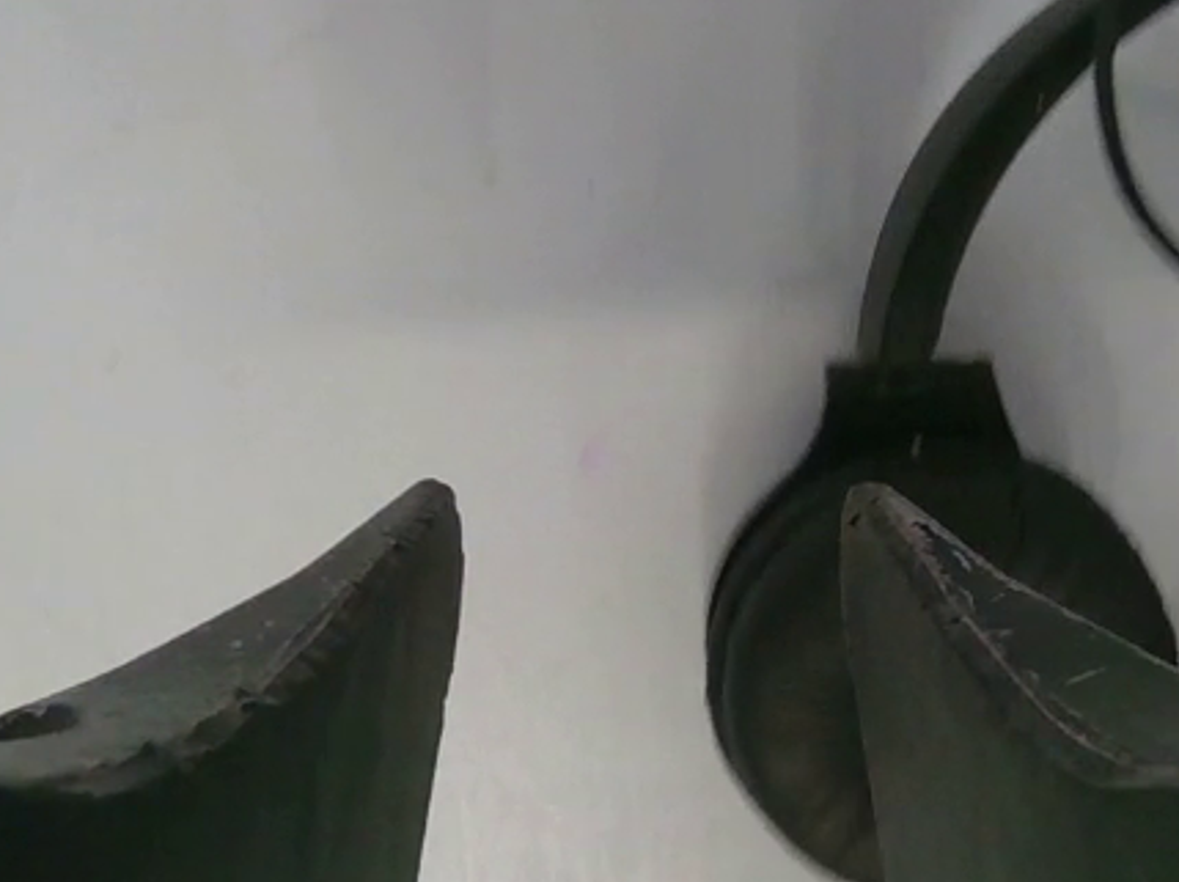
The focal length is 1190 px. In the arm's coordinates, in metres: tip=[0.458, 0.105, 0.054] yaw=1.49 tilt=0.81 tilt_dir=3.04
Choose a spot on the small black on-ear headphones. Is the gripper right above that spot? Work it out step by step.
Small black on-ear headphones: pixel (913, 432)
Where the gripper would land: (646, 453)
Offset right in the picture ≈ 0.040 m
Offset up in the picture ≈ 0.005 m
Picture right, in the arm's axes = (cos(yaw), sin(yaw)) = (cos(1.49), sin(1.49)) = (0.081, 0.997)
Picture up, in the arm's axes = (-sin(yaw), cos(yaw)) = (-0.997, 0.081)
Move = offset right * picture right + offset up * picture up = 0.040 * (0.081, 0.997) + 0.005 * (-0.997, 0.081) = (-0.002, 0.040) m
New position = tip + move = (0.458, 0.105) + (-0.002, 0.040) = (0.456, 0.145) m
Distance to move = sqrt((-0.002)^2 + 0.040^2) = 0.040 m
Lined up (within 0.02 m)? 0.040 >= 0.02, so no
